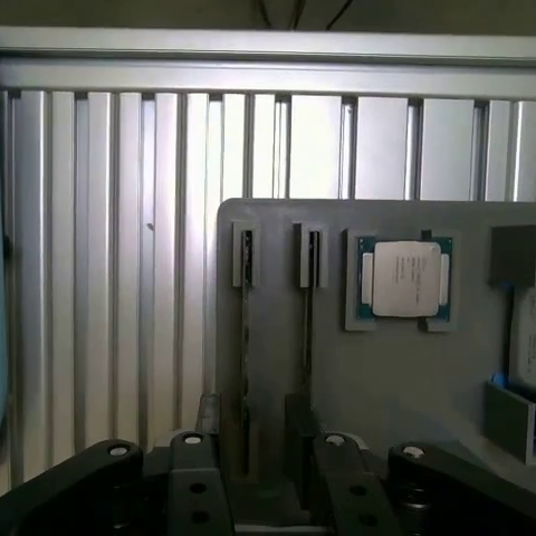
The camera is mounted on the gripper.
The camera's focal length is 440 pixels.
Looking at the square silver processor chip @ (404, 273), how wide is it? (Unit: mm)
Approximately 42 millimeters
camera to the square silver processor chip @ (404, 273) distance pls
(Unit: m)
Approximately 0.243 meters
